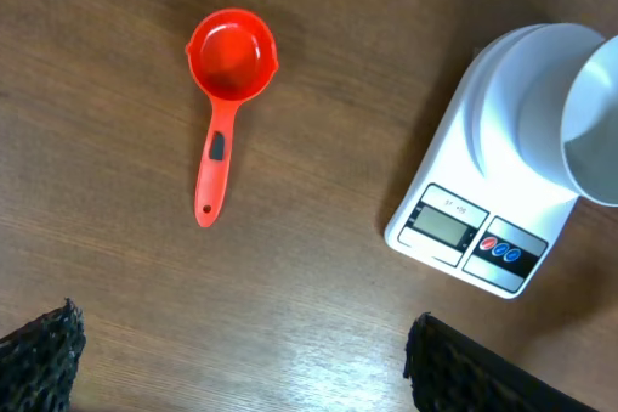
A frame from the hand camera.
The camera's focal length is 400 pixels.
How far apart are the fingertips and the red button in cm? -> 32.1 cm
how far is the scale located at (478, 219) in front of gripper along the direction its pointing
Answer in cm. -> 21.9 cm
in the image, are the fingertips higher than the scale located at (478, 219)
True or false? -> false
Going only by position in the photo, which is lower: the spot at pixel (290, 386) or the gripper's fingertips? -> the spot at pixel (290, 386)
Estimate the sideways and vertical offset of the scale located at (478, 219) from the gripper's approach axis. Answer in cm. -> right: 19.3 cm, down: 9.4 cm
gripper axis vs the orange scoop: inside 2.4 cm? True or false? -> false
